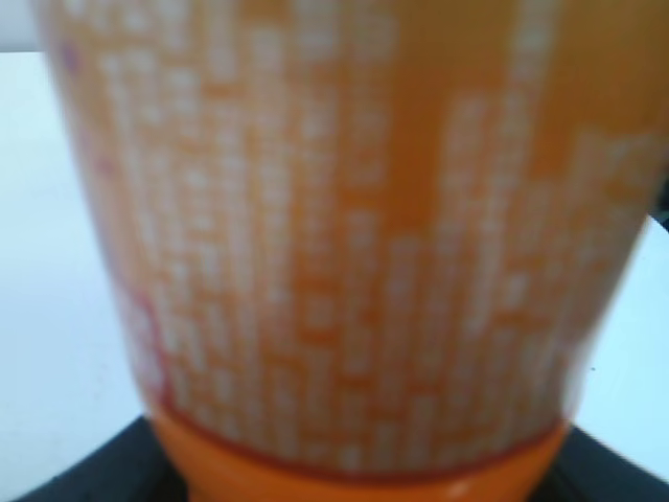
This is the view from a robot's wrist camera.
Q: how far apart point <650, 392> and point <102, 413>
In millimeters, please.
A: 203 mm
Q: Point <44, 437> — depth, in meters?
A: 0.168 m
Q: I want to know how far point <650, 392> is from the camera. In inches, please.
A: 8.0 in
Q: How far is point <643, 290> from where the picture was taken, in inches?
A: 9.8 in
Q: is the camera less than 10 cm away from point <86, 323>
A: no
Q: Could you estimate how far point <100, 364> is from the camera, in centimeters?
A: 18.9 cm
